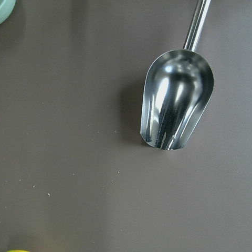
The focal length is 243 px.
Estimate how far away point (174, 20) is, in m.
0.398
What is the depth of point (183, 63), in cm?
35.5
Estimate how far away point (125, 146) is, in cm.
38.0
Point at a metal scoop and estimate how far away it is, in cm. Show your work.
Pixel: (175, 105)
Endpoints: (150, 67), (213, 80)
Span in the image = sqrt((213 - 150)^2 + (80 - 67)^2) = 64 px
Real span: about 9.1 cm
Depth = focal length * real span / span in the image = 243 * 9.1 / 64 = 34.6 cm
